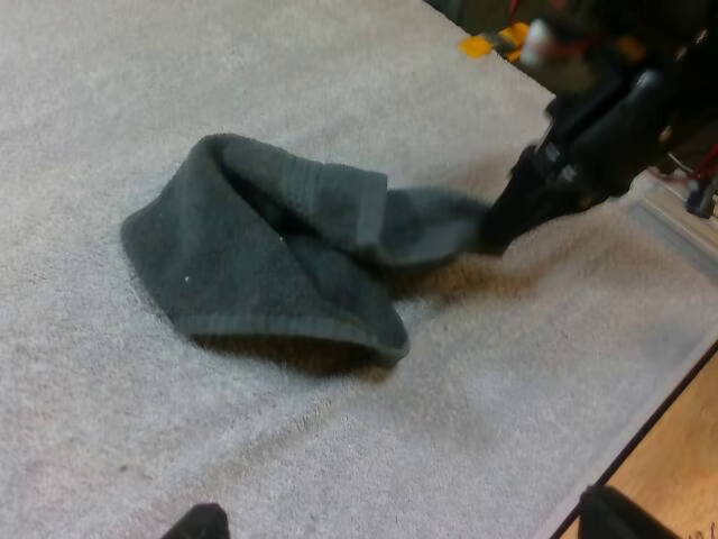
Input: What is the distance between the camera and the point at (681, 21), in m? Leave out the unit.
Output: 0.323
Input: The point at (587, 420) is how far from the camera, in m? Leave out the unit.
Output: 0.462
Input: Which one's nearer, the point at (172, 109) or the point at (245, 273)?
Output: point at (245, 273)
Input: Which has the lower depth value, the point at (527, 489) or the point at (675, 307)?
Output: point at (527, 489)
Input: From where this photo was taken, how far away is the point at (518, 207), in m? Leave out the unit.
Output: 0.404
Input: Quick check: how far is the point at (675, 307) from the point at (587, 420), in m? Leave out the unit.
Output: 0.156
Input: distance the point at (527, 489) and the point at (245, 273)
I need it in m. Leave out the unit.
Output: 0.216
